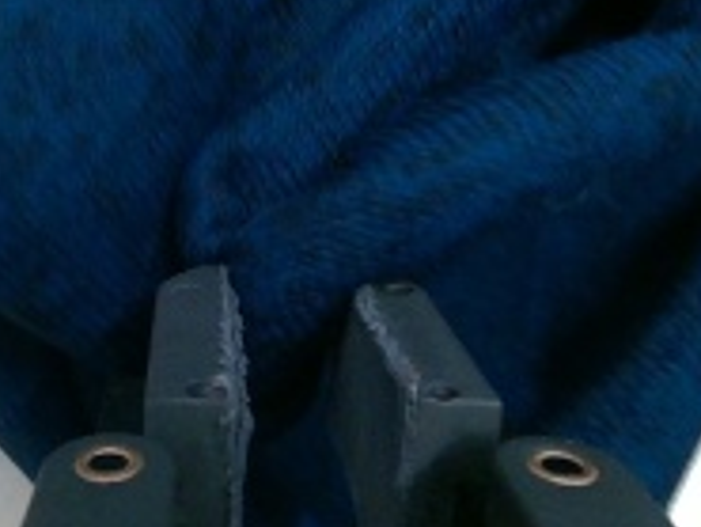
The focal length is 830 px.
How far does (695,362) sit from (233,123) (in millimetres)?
73

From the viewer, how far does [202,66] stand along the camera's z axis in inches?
5.29

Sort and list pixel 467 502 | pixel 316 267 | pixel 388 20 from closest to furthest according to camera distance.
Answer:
pixel 467 502
pixel 316 267
pixel 388 20

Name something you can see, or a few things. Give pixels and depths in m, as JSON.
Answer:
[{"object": "bunched fabric", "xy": [547, 130], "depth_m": 0.107}]

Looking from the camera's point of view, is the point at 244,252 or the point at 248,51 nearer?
the point at 244,252

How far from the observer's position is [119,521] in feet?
0.200

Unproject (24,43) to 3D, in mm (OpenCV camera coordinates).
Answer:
(-49, -33, 117)

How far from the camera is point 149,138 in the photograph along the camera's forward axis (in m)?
0.123

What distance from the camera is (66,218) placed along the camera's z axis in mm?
109

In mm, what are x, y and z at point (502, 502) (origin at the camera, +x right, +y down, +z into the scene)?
(12, 19, 68)

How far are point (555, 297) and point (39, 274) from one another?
7.6cm

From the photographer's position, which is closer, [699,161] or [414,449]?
[414,449]

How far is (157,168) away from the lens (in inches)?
4.79

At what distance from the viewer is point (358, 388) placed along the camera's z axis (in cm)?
9.1

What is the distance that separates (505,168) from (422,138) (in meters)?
0.011

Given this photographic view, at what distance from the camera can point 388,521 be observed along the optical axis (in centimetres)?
7.8

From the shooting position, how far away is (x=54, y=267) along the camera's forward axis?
106 millimetres

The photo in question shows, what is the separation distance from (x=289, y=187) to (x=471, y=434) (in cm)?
4.6
